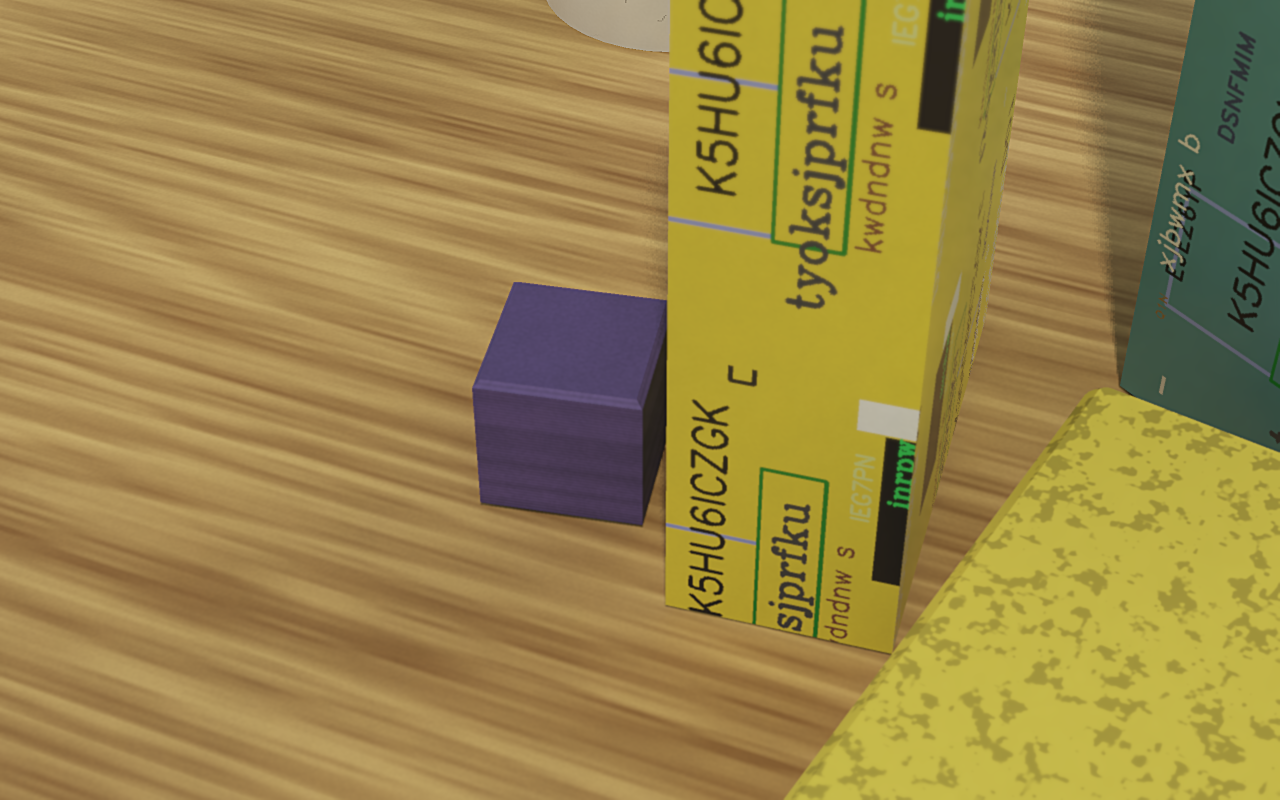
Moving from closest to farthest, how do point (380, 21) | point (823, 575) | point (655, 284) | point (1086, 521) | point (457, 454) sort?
point (1086, 521) < point (823, 575) < point (457, 454) < point (655, 284) < point (380, 21)

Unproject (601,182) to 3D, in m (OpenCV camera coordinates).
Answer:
(-0.008, -0.043, 0.421)

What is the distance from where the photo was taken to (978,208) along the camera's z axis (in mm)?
325

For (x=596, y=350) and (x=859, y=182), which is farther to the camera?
(x=596, y=350)

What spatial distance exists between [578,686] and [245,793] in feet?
0.170

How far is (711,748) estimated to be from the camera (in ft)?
1.031

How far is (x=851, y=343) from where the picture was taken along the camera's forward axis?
11.40 inches

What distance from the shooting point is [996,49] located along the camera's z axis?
30.3 cm

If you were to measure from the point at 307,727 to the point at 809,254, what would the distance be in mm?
105

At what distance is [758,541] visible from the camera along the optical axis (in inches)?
12.58

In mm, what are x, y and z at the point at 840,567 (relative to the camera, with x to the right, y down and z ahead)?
(30, 25, 318)

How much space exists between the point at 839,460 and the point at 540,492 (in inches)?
2.46

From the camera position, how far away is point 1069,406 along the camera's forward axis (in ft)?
1.217

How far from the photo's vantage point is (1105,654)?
0.918 ft

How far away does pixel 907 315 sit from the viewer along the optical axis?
11.16 inches

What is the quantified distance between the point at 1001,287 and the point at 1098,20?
0.100 metres
